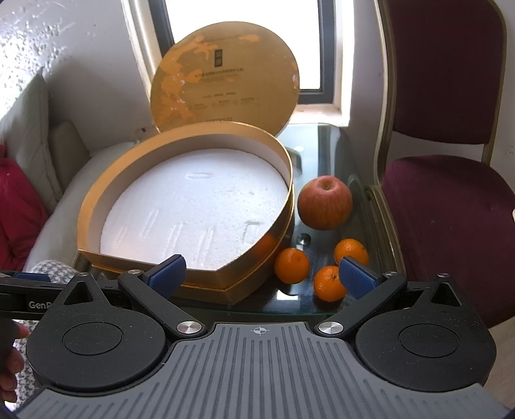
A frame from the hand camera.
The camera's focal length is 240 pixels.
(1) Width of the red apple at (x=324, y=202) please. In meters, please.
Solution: Maybe 0.079 meters.
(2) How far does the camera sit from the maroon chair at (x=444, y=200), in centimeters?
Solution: About 33.9 centimeters.
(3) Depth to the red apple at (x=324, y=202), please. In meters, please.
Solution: It's 0.316 meters away.
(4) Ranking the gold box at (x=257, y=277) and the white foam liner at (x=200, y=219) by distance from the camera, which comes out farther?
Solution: My answer is the white foam liner.
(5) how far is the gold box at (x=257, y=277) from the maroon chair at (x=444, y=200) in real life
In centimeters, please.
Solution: approx 34.5 centimeters
